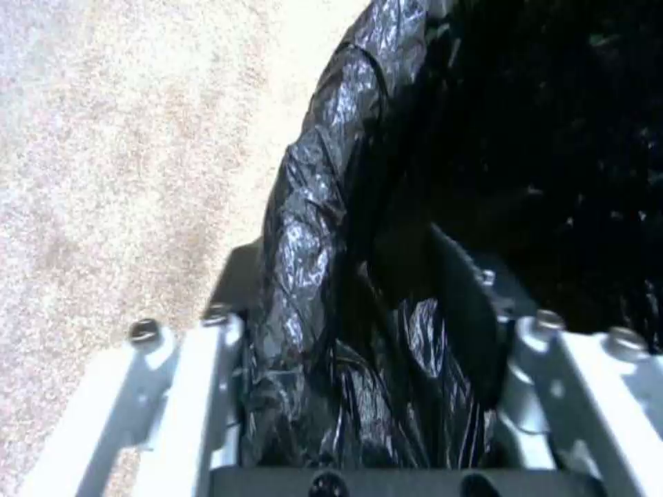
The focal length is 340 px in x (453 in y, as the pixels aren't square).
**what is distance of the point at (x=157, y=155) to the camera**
Approximately 33.6cm.

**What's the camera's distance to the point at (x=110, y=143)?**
Approximately 32.8cm.

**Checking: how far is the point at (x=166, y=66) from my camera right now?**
Approximately 35.4cm.

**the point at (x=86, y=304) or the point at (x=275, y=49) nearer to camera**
The point at (x=86, y=304).

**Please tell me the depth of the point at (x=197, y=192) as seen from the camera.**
Approximately 33.8cm.

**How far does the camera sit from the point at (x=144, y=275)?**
Approximately 31.4cm.

